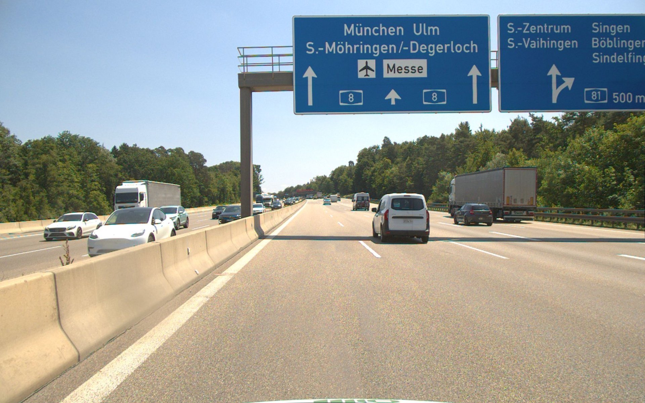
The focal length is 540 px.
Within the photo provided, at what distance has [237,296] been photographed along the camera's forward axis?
8485 millimetres

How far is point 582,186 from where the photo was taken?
153 ft

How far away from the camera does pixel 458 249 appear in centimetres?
1722

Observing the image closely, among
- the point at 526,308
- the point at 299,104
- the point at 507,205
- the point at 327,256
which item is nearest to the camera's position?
the point at 526,308

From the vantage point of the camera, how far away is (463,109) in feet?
81.0

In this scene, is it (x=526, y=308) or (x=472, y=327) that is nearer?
(x=472, y=327)

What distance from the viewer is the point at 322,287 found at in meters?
9.49

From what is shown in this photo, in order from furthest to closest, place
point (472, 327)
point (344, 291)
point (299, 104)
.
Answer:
point (299, 104), point (344, 291), point (472, 327)

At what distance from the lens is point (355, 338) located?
604 centimetres

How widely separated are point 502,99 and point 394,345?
21166 millimetres

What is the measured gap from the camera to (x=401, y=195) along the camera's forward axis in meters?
19.1

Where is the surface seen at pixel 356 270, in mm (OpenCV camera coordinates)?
(621, 1500, 11875)

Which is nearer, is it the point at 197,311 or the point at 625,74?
the point at 197,311

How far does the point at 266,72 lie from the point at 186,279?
18.1 metres

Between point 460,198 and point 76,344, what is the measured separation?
49574mm

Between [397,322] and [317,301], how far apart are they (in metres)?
1.70

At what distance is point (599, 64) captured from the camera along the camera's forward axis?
81.7ft

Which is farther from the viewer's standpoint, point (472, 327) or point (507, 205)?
point (507, 205)

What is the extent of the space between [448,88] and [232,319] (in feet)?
65.4

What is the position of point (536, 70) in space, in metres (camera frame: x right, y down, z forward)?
(9.57, -5.60, 24.80)

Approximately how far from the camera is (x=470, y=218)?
34.7m

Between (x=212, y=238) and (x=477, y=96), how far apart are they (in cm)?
1633

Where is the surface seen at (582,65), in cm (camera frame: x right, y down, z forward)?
(1167, -581, 2488)
